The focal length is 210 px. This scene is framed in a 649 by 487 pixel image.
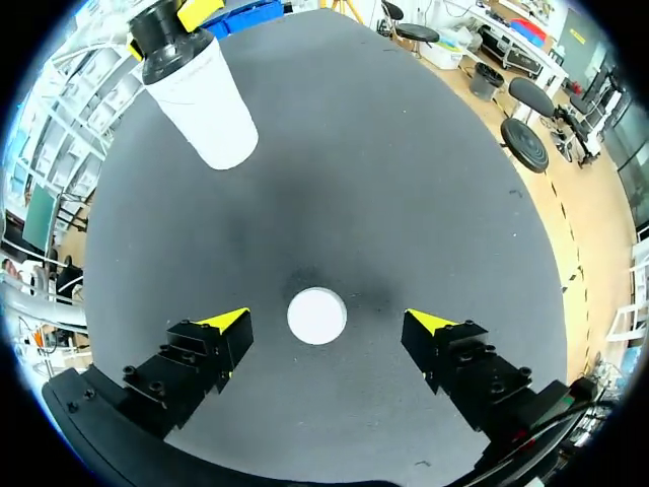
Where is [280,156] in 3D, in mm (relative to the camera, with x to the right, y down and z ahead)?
(-45, -77, 185)

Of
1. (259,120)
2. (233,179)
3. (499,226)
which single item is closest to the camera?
(499,226)

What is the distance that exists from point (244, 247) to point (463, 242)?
17.4 cm

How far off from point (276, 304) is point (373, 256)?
0.259ft

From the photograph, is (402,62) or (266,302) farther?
(402,62)

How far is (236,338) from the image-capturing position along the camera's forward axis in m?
0.09

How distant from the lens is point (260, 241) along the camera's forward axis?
6.43 inches

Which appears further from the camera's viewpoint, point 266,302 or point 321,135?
point 321,135

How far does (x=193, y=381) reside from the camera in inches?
1.90

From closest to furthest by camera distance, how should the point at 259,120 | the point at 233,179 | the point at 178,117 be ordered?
the point at 178,117, the point at 233,179, the point at 259,120

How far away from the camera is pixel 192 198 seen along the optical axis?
0.19m

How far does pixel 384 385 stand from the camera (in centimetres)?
12.2

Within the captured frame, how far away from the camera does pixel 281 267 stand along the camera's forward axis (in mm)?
156

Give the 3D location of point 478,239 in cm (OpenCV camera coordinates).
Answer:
(12.0, 0.1, 14.2)

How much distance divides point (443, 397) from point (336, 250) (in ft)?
0.48

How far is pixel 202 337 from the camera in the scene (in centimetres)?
6.6

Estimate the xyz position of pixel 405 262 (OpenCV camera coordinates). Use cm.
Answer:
(5.4, 1.7, 14.6)

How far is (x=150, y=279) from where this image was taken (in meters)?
0.17

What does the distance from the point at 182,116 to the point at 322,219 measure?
0.460ft

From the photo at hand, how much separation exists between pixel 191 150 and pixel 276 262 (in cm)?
19.2

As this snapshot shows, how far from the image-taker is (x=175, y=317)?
0.15 meters

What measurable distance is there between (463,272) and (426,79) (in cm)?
24.6

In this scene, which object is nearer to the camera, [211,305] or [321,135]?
[211,305]
